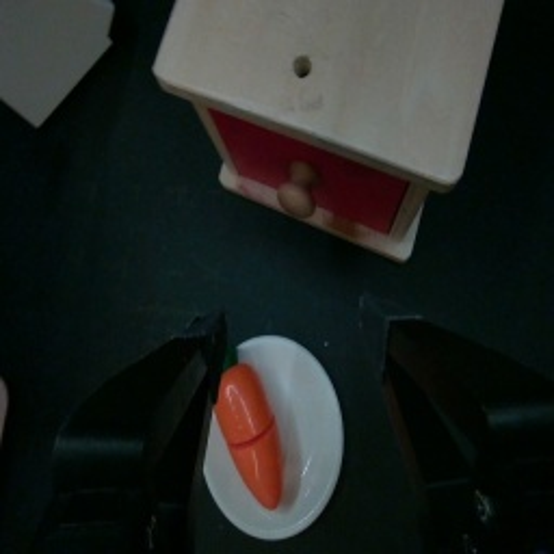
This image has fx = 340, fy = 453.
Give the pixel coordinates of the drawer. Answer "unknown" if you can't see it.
column 334, row 76
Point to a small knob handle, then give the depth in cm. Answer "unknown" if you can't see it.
column 295, row 198, 20.1 cm
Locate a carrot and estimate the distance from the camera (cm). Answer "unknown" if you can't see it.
column 271, row 436, 22.2 cm
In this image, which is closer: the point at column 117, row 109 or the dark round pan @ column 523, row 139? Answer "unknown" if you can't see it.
unknown
